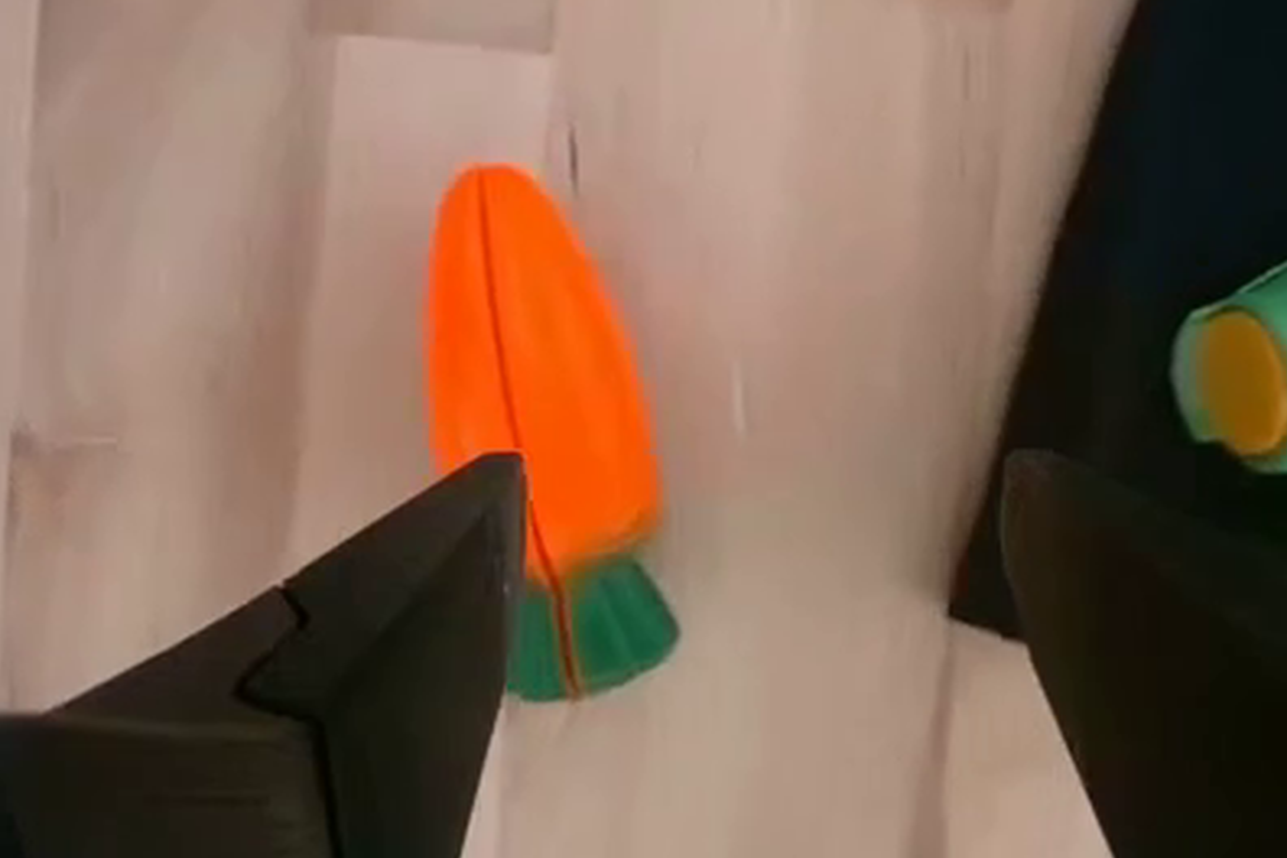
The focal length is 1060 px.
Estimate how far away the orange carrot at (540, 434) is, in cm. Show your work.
Real span ≈ 9.2 cm
Edges: (478, 168), (601, 690)
Span in the image = √((601 - 478)² + (690 - 168)²) = 536 px
Depth = focal length × real span / span in the image = 1060 × 9.2 / 536 = 18.2 cm
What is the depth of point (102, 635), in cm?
20.1
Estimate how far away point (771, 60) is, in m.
0.206
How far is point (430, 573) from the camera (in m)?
0.077
